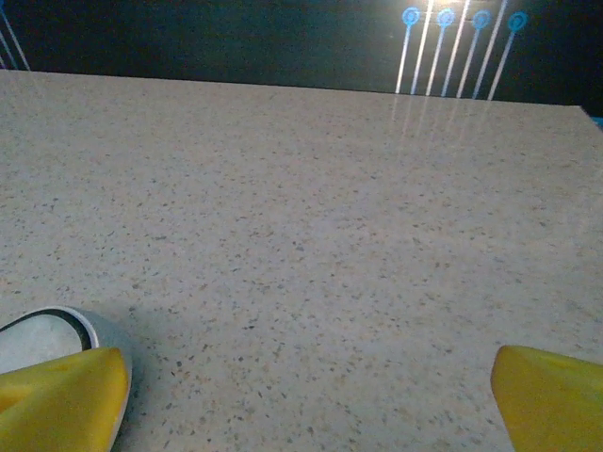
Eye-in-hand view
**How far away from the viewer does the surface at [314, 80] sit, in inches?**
18.1 inches

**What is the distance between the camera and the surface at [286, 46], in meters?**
0.439 meters

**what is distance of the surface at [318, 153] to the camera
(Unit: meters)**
0.352 meters

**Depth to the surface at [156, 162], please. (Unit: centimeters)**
33.9 centimeters

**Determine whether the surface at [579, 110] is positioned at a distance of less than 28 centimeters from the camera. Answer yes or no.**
no

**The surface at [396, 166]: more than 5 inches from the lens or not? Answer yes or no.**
yes

